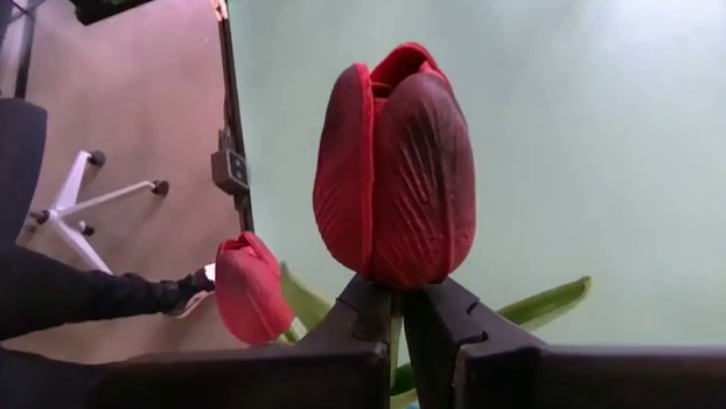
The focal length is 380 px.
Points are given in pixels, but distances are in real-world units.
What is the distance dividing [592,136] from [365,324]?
48.1 centimetres

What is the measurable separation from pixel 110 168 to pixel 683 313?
2010mm

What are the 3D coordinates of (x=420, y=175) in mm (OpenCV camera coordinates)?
(12, -6, 81)

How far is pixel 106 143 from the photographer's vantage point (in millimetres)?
1783

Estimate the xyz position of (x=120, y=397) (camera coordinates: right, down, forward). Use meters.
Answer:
(-0.023, 0.018, 0.036)

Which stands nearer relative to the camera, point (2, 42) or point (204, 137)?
point (204, 137)

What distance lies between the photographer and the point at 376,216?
8.3 cm

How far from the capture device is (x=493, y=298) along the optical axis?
406 mm

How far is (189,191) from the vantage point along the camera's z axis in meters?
1.583

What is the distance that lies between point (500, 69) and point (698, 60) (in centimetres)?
23.2

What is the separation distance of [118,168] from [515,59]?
5.823ft

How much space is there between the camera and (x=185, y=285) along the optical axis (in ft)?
4.444

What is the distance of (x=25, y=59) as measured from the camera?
215.0cm

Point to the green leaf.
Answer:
[549, 305]

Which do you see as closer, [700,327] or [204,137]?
[700,327]

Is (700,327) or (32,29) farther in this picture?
(32,29)

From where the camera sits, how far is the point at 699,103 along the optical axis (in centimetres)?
43.3

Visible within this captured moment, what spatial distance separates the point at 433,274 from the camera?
83mm
